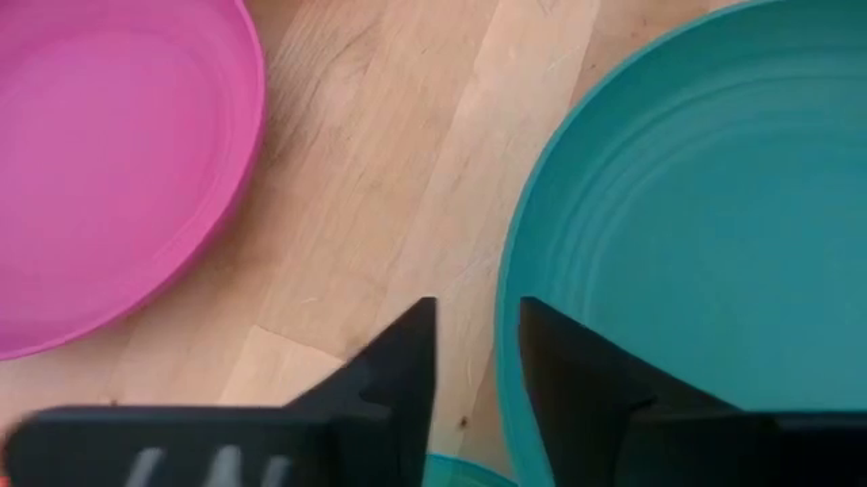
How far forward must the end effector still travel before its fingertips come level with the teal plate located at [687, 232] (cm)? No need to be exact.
Approx. 6 cm.
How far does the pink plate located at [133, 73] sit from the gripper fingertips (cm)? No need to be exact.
Approx. 21 cm.
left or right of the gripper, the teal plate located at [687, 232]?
Right.
